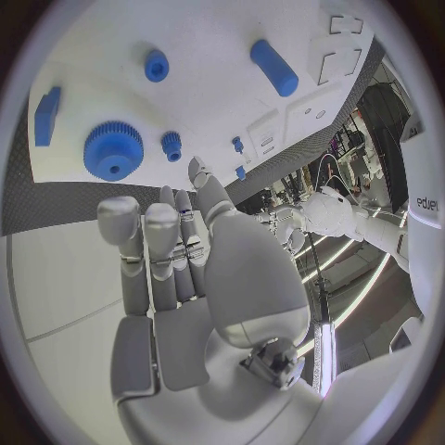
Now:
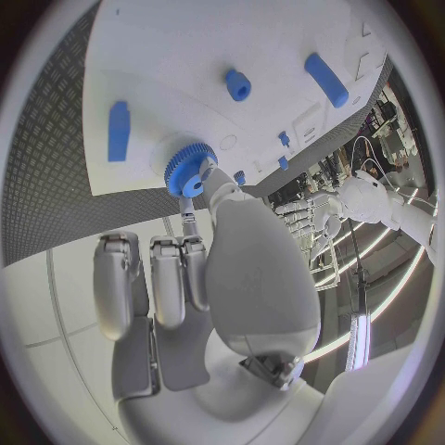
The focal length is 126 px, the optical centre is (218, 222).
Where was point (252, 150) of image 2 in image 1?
[201, 153]
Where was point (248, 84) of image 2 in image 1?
[166, 63]
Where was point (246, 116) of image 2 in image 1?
[187, 110]
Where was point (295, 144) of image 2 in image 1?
[252, 153]
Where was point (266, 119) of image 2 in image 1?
[213, 117]
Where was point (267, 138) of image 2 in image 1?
[219, 142]
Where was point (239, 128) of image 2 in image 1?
[181, 124]
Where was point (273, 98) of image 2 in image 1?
[219, 93]
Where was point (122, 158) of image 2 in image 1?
[47, 142]
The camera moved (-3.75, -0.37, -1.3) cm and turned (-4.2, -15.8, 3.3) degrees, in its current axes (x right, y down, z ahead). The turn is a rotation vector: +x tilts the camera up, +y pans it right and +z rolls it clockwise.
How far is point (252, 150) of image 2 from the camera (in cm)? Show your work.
Match in image 1: (201, 153)
Lens distortion: too large to triangulate
Depth by eye: about 18.9 cm
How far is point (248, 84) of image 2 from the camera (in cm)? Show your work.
Match in image 1: (166, 63)
Lens distortion: too large to triangulate
Depth by eye: about 5.6 cm
